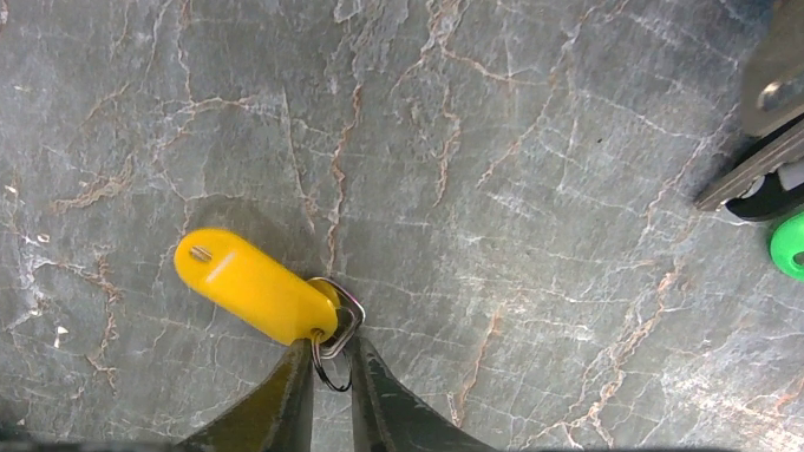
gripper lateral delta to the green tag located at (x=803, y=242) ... Right 11.0cm
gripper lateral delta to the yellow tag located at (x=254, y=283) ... Left 2.0cm
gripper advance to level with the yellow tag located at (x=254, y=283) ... 0.7cm
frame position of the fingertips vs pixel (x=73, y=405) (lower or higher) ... Higher
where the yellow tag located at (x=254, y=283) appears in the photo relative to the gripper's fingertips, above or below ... Above
